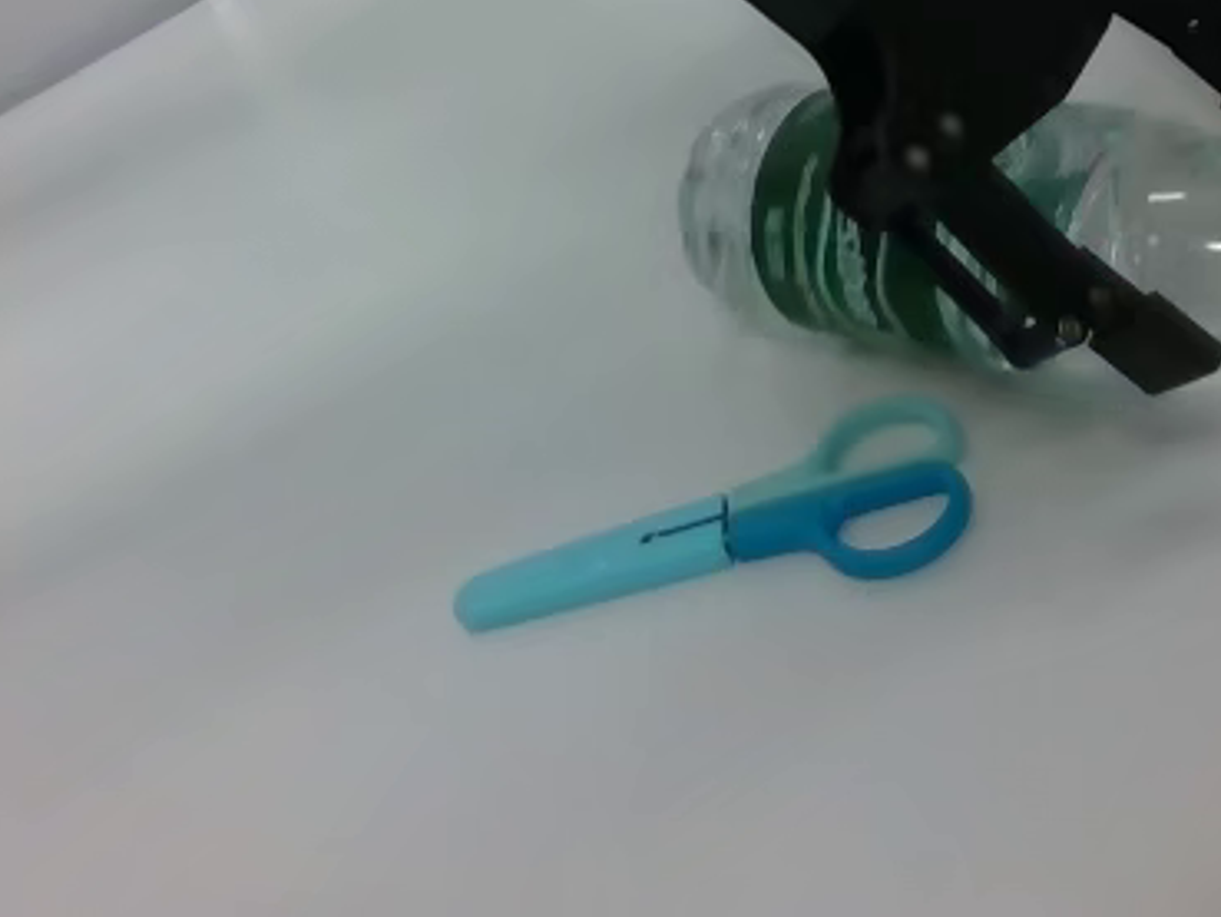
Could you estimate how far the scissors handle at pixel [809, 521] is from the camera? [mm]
436 millimetres
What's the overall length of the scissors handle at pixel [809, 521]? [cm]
5.3 centimetres
